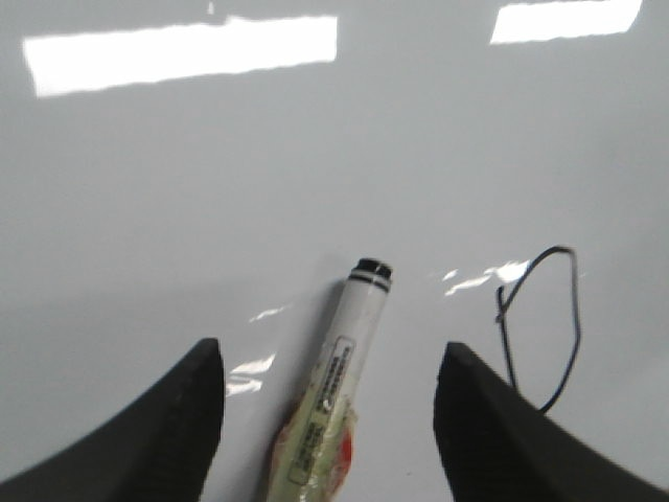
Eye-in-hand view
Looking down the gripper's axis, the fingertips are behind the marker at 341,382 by 1.6 inches.
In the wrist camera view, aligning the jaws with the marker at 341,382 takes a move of 0.1 inches to the right and 1.3 inches down.
